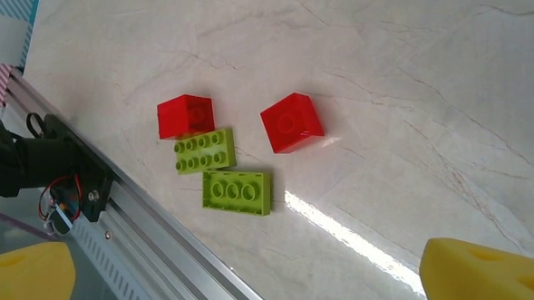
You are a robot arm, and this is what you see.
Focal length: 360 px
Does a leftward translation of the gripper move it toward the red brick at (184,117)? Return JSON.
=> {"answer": true}
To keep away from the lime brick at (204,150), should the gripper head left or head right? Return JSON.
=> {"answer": "right"}
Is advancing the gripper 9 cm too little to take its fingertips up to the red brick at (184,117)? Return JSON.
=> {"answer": true}
